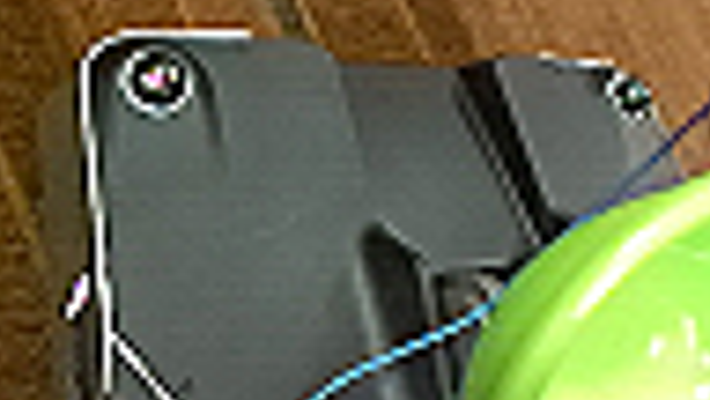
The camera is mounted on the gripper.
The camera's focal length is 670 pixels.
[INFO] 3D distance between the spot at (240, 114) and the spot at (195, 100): 36 mm
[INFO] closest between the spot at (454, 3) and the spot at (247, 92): The spot at (247, 92)
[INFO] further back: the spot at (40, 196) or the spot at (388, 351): The spot at (40, 196)
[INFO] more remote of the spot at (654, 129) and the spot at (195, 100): The spot at (654, 129)
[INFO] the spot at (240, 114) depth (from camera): 532 mm
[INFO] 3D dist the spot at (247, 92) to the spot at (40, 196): 325 mm
